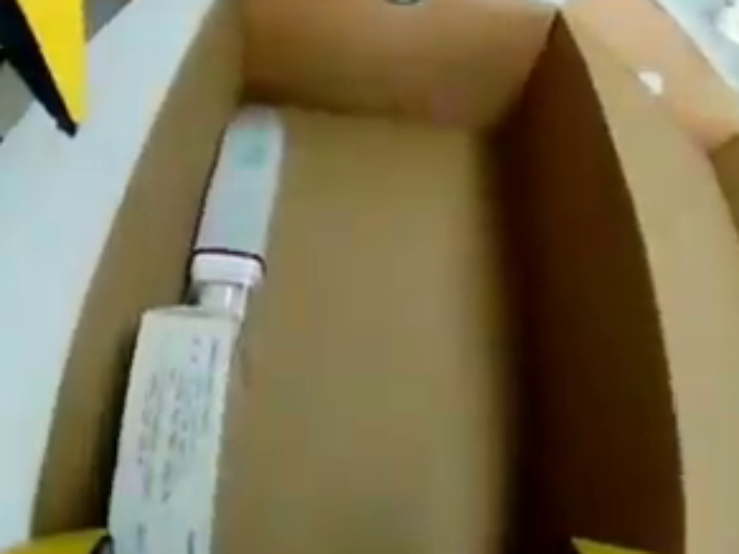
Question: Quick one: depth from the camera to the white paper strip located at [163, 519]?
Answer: The camera is 11.6 cm from the white paper strip located at [163, 519].

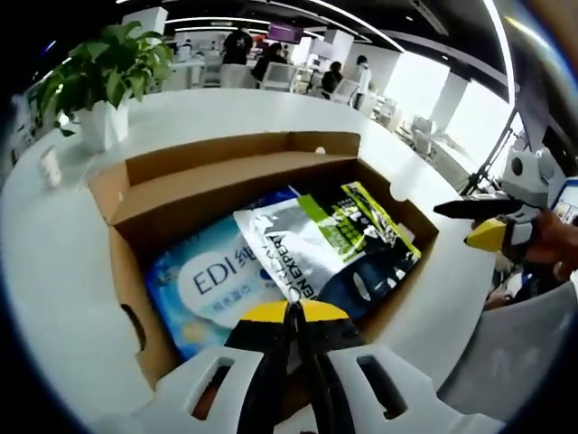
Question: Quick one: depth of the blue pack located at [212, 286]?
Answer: The camera is 13.2 cm from the blue pack located at [212, 286].

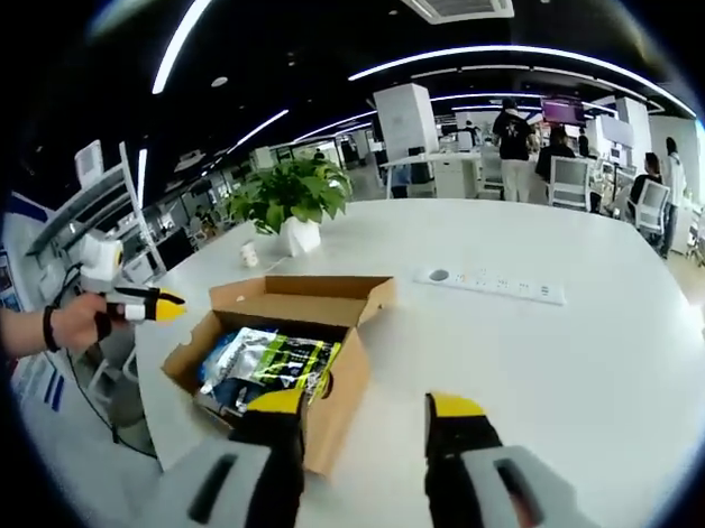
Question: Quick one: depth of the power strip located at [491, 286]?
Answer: The camera is 37.3 cm from the power strip located at [491, 286].

